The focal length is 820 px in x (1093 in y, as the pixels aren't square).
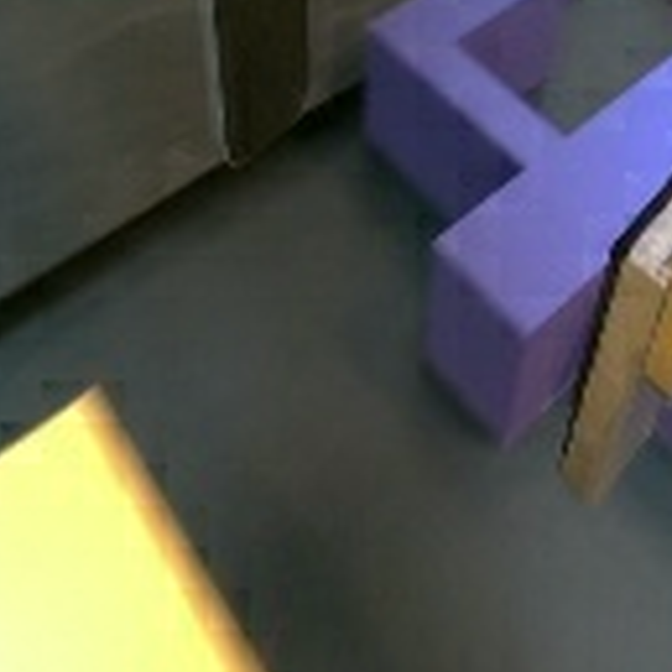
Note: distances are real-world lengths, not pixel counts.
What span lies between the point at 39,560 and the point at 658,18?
26.9 cm

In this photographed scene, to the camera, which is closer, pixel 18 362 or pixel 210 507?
pixel 210 507

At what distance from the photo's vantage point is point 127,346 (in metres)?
0.22

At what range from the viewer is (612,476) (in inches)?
5.01

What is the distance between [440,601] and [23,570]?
3.67 inches

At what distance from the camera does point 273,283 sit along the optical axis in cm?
23.1

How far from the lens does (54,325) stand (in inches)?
8.75

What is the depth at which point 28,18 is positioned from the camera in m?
0.22

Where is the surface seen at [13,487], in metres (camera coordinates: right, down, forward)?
(-0.051, 0.018, 0.128)

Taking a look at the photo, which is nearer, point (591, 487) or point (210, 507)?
point (591, 487)

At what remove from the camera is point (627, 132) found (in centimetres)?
21.9

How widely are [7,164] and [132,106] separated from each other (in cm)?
3.5

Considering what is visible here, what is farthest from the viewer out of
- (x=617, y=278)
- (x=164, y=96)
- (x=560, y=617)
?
(x=164, y=96)

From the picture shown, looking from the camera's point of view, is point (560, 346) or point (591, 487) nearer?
point (591, 487)

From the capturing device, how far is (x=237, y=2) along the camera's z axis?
145mm

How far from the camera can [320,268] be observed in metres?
0.23

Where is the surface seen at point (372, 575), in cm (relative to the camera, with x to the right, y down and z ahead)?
(0.8, 4.1, 18.3)

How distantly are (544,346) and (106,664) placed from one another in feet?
0.38

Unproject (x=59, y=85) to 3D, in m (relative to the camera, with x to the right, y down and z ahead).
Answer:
(-0.073, -0.049, 0.222)

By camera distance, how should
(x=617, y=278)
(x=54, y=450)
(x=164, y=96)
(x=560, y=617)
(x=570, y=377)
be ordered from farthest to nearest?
(x=164, y=96) → (x=570, y=377) → (x=560, y=617) → (x=54, y=450) → (x=617, y=278)

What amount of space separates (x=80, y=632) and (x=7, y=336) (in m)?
0.12

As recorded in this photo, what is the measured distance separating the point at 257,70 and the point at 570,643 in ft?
0.36

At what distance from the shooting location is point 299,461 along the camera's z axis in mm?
199
